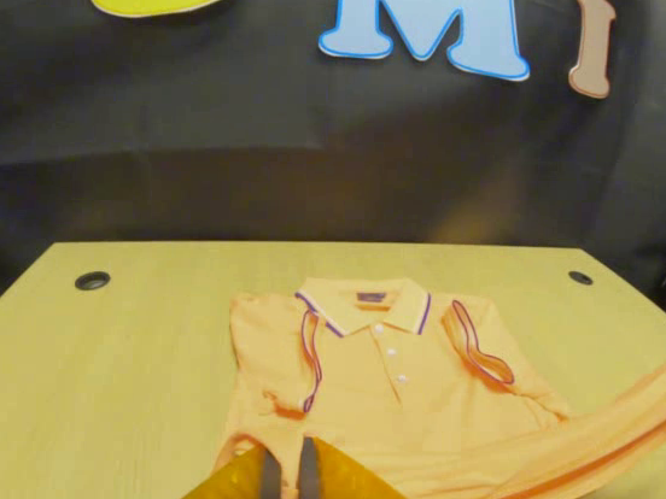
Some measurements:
Between the point at column 537, row 56 and the point at column 272, row 369, the object deeper in the scene is the point at column 537, row 56.
From the look of it, the point at column 31, row 163 is 553 millimeters from the camera.
Measured from the camera, the point at column 58, row 192 is 588 millimeters away.
The estimated depth of the point at column 40, row 171 from the camera is 564 millimeters.
Seen from the camera, the point at column 87, row 389 lies at a depth of 306 millimeters.
In the real scene, the point at column 87, row 389 and the point at column 56, row 330 are separated by 133 millimeters, point to point.
Relative to the camera, the point at column 56, row 330 sits at a depth of 381 millimeters.
